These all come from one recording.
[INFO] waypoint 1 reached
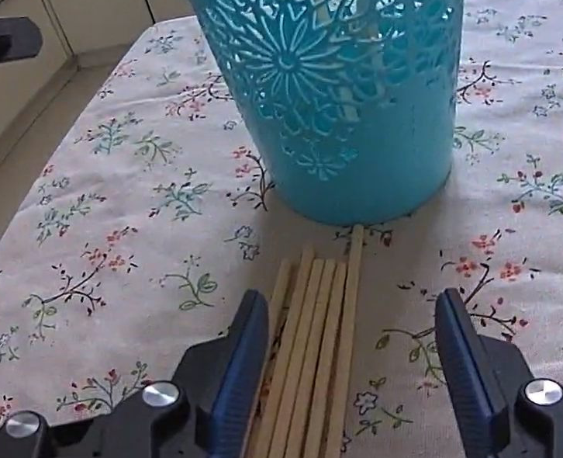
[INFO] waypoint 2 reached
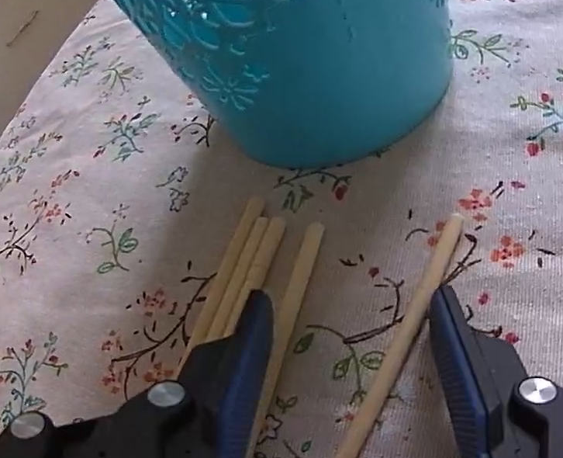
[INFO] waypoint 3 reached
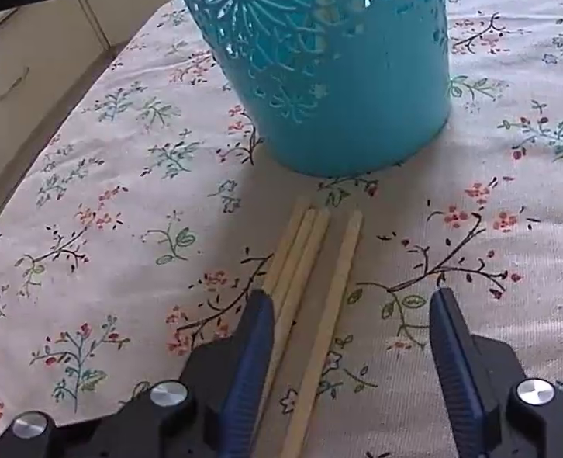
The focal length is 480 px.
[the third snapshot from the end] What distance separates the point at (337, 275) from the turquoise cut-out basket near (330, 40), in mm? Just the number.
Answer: 106
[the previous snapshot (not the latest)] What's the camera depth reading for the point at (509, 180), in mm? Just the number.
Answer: 135
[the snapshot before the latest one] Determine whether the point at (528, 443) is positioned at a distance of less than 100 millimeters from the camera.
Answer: yep
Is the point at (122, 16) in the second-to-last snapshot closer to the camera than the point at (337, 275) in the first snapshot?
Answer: nope
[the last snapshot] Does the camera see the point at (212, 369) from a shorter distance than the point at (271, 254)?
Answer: yep
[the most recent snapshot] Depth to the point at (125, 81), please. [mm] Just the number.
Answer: 360
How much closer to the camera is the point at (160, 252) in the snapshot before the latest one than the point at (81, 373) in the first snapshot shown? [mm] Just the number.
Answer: 33
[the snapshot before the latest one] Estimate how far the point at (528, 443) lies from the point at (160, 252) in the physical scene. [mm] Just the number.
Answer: 143
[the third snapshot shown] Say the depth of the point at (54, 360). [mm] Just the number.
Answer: 196
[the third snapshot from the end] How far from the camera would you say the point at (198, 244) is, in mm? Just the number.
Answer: 250
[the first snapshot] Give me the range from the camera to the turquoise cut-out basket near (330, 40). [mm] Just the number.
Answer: 149
